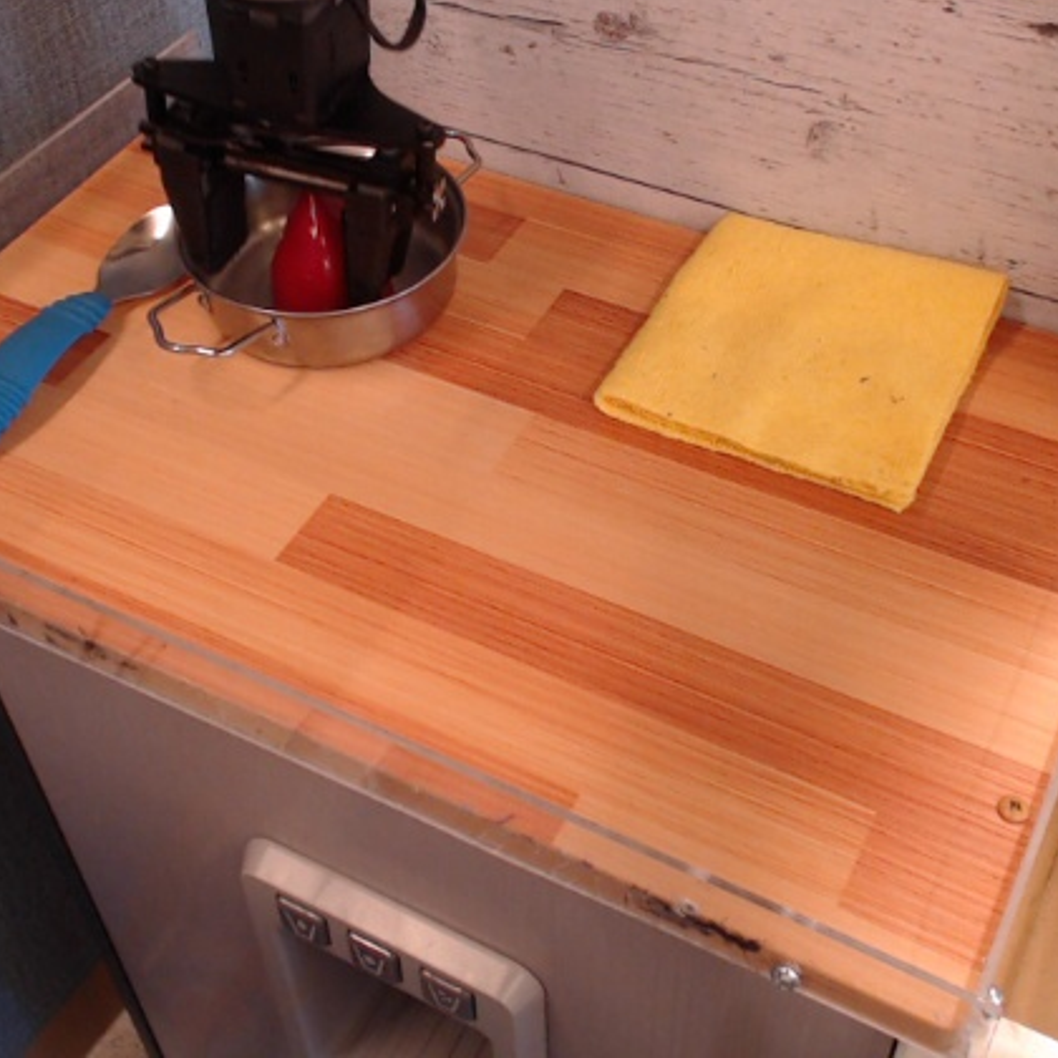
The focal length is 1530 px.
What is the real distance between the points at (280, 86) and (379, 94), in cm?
3.5
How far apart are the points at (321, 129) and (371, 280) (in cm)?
5.3
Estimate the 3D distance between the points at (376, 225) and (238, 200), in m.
0.069
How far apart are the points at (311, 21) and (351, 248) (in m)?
0.073
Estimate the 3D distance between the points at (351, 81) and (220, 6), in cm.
5.2
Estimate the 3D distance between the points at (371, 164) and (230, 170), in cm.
5.1
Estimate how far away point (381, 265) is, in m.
0.483
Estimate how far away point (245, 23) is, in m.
0.440
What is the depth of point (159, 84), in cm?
47.1
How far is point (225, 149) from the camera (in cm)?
48.2
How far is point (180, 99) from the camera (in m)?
0.469
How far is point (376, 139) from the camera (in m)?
0.457
